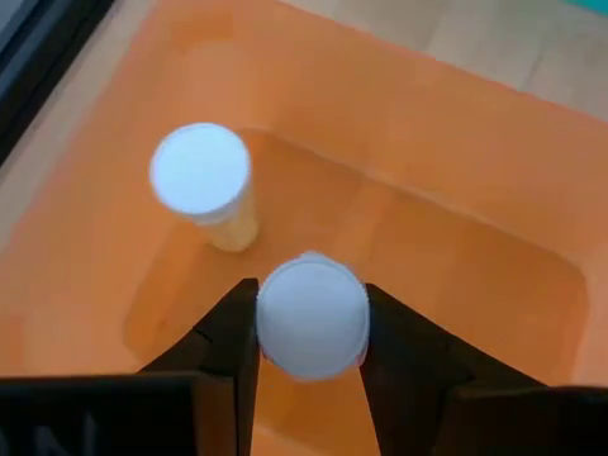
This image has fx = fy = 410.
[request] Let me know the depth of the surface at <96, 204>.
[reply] approximately 0.162 m
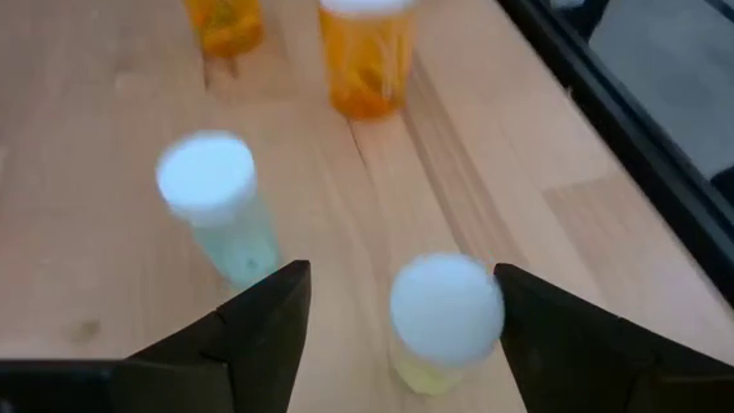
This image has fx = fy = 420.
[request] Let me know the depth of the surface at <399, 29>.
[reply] approximately 0.175 m
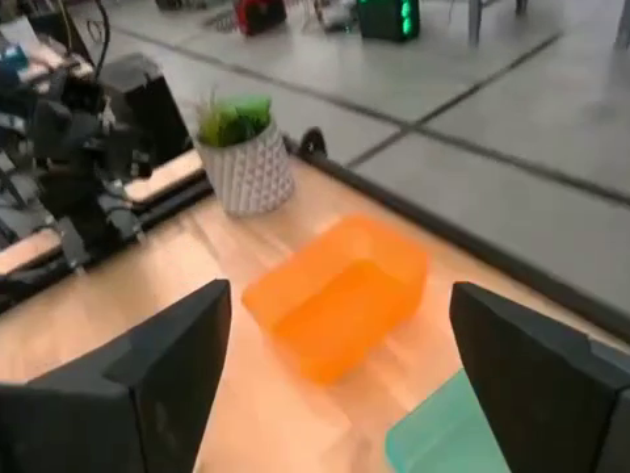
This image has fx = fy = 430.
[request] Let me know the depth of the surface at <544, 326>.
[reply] approximately 0.083 m
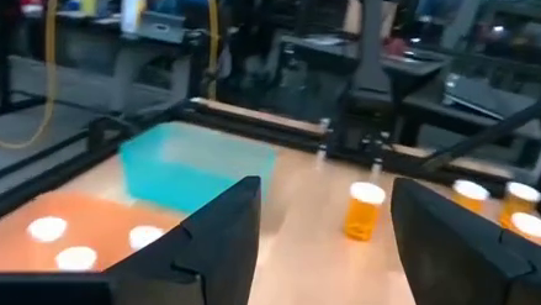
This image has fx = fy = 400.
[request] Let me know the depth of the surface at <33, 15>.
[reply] approximately 2.284 m
